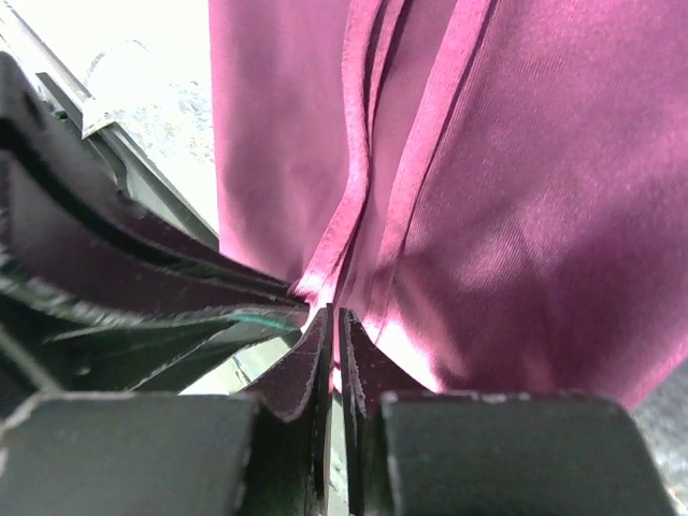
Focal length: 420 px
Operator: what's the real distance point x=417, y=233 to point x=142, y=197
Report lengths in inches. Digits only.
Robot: 10.5
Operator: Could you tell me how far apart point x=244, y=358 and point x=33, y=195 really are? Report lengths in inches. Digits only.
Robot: 8.0
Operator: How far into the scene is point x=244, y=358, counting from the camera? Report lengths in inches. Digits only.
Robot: 10.3
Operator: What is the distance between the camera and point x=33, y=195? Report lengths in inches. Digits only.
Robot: 2.9
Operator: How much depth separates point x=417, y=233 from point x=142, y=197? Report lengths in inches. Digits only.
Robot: 7.8
